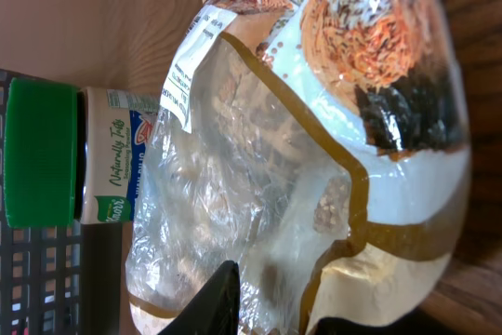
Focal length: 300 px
**In a horizontally flipped copy of this photo, is the packet at x=305, y=181 to the right or left of the green cap at x=40, y=126?**
Left

**Trimming the image from the top edge downward, which of the packet at x=305, y=181 or the green cap at x=40, y=126 stays visible longer?**
The packet

**If objects in the photo were listed from top to bottom, which of the bottle at x=77, y=130 or the packet at x=305, y=181 would come earlier?**
The bottle

**If a grayscale depth render shows close things white and distant things black, which would be blacker, the bottle at x=77, y=130 or the packet at x=305, y=181?**
The bottle

**If this photo were printed on thin paper and held up to a light, would the green cap at x=40, y=126 look to the left or right of the packet at x=305, y=181 when seen from the front?**
Left

**First claim: the packet at x=305, y=181 is not nearer the camera than the bottle at x=77, y=130. Second claim: the bottle at x=77, y=130 is not nearer the camera than the packet at x=305, y=181. Which is mistaken, the first claim or the second claim?**
The first claim

